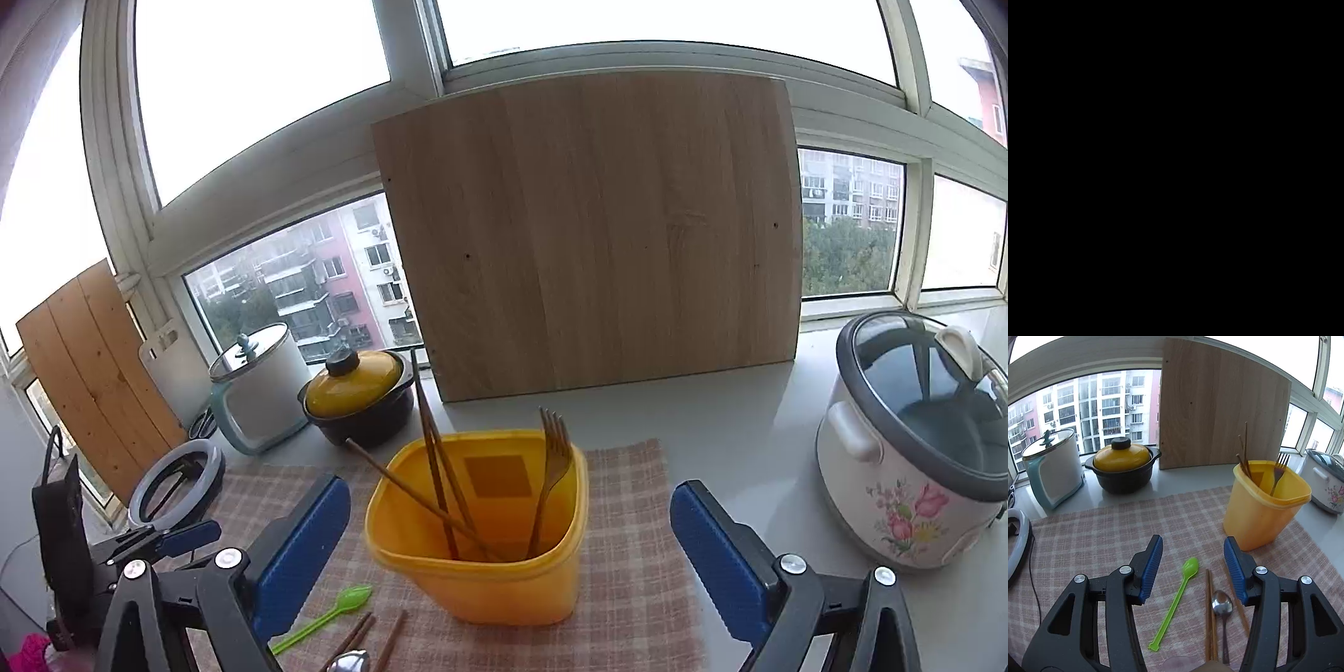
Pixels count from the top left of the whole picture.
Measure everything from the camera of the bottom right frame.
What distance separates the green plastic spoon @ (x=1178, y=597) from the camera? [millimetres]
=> 216 mm
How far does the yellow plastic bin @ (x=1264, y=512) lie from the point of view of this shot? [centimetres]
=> 19.9 cm
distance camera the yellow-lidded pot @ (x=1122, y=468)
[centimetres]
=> 33.6 cm
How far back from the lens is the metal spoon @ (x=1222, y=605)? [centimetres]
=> 19.8 cm
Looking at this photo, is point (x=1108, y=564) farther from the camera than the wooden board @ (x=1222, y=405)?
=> No
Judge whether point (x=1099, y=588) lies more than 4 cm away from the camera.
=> Yes
